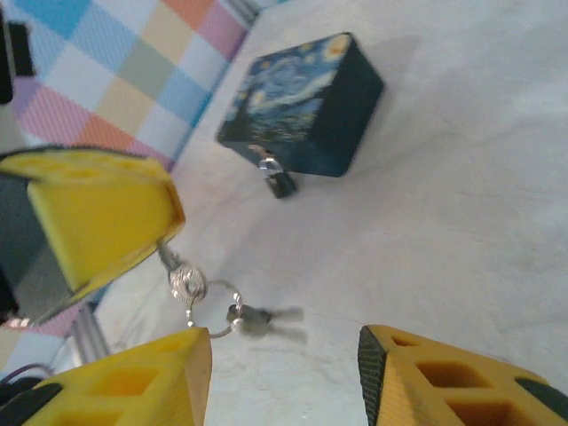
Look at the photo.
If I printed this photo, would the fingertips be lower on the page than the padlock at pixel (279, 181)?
yes

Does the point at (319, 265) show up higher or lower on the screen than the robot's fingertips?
higher

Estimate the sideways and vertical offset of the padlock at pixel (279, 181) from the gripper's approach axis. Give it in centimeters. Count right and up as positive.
(-0.4, -7.2)

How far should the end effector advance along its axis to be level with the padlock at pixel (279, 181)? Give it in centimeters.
31.2

